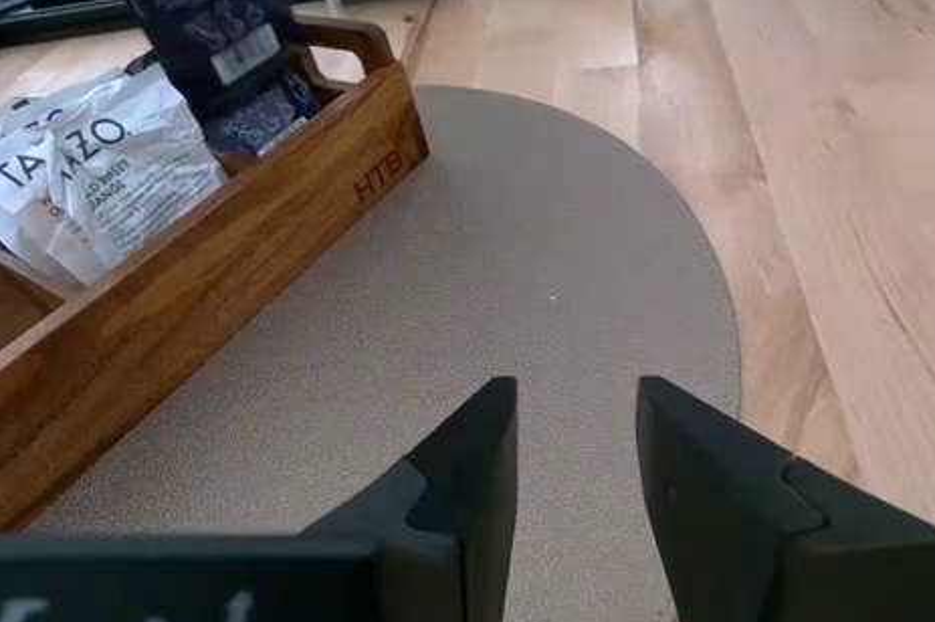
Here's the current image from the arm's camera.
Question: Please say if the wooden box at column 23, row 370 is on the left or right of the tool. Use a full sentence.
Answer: To line up with the wooden box, the gripper must shift left.

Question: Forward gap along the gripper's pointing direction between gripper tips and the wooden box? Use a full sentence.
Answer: Along where the gripper points, the separation between its tips and the wooden box is 75 millimeters.

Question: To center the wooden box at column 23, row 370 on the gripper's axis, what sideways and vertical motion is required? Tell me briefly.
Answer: Shift 157 millimeters left and 31 millimeters down.

